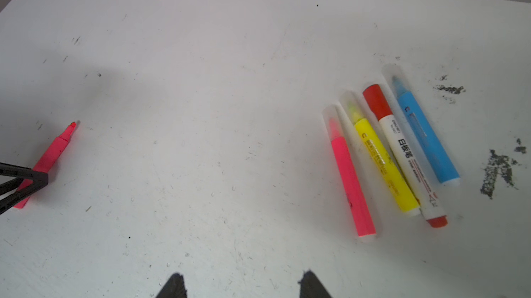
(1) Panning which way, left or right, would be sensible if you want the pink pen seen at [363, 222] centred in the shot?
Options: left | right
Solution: right
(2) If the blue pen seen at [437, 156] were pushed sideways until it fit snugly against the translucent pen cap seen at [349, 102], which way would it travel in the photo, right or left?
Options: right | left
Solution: left
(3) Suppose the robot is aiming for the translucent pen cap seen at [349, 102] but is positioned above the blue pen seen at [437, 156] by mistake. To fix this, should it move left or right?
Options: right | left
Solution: left
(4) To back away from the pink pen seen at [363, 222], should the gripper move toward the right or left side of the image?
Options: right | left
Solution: left
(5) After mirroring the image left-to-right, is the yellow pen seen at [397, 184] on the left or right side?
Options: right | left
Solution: left
